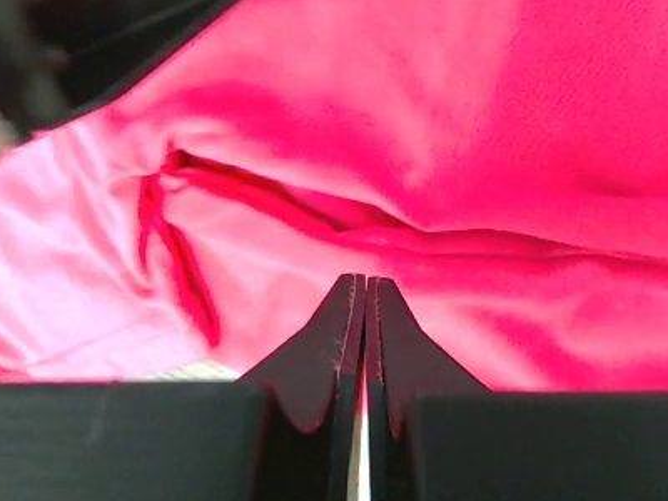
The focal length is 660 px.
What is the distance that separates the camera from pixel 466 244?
16.6cm

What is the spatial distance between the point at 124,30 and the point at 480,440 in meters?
0.120

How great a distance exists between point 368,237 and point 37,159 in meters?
0.132

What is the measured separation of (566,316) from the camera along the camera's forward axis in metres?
0.161

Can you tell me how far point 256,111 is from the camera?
18.2 cm

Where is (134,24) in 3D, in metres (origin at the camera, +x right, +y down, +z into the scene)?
(-0.040, -0.045, 0.130)

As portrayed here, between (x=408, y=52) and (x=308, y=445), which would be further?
(x=408, y=52)

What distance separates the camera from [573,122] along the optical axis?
0.143 meters

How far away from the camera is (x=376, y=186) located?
0.171 metres

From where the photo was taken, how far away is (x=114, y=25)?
4.98 inches

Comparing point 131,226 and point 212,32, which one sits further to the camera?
point 131,226

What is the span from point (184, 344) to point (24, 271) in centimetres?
8.5

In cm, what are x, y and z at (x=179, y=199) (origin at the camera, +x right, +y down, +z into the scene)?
(-4.6, -1.5, 19.9)

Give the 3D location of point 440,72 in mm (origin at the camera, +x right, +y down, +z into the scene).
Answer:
(26, -44, 158)

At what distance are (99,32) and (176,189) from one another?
7.7 cm

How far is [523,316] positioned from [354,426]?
10.6 centimetres

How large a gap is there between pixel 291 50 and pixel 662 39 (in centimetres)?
9.4

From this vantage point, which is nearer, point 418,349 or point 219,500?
point 219,500

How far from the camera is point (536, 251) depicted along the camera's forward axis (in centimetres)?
16.0

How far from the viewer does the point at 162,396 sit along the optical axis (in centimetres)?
3.6

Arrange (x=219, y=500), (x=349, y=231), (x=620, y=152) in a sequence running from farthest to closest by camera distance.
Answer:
(x=349, y=231) → (x=620, y=152) → (x=219, y=500)

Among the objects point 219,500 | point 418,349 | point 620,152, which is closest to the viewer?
point 219,500

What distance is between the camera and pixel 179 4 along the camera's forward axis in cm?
13.5
